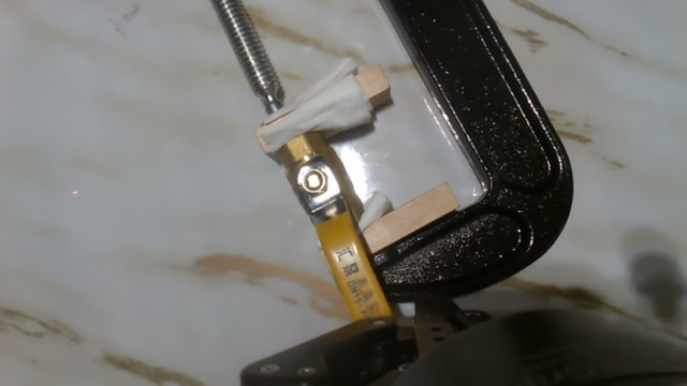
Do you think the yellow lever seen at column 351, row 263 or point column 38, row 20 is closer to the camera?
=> yellow lever seen at column 351, row 263
